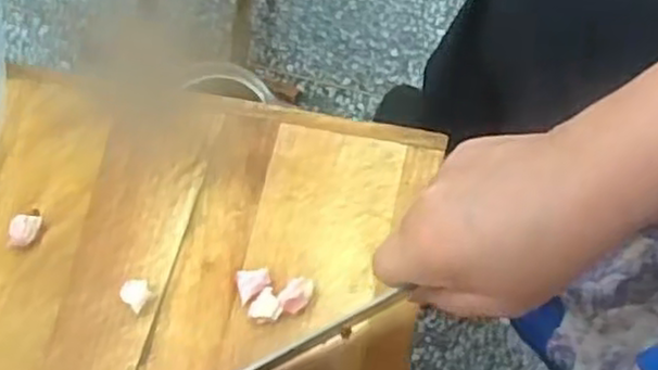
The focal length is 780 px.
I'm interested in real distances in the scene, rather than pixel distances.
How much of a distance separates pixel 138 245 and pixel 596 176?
29.6 cm

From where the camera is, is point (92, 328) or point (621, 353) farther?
point (92, 328)

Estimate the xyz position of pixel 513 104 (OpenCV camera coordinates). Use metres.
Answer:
(0.156, -0.068, 0.664)

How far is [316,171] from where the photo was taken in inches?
20.70

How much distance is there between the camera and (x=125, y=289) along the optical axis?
49.3 cm

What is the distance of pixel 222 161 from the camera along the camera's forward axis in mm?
531

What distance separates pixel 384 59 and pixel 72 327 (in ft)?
2.35

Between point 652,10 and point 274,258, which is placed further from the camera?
point 652,10

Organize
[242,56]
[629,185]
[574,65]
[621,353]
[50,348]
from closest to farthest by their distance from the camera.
[629,185] < [621,353] < [50,348] < [574,65] < [242,56]

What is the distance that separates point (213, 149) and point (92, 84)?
0.11m

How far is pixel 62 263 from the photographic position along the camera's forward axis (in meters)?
0.51

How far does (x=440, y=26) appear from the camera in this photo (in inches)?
44.46

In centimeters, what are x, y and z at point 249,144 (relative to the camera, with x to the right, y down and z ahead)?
(-5.5, -2.7, 53.3)

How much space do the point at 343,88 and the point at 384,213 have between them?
59.3 centimetres

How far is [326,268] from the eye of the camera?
1.647 ft

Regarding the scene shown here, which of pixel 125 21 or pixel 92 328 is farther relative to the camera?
pixel 125 21

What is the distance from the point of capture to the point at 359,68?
110.4 cm

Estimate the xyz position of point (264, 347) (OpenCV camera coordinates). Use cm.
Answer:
(-4.0, 10.2, 48.5)

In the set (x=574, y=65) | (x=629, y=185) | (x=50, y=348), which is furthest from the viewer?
(x=574, y=65)

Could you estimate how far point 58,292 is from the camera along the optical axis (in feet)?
1.64

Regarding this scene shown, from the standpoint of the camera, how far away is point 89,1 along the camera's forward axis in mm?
1180

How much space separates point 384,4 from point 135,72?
0.38 meters

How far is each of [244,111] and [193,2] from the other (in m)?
0.67
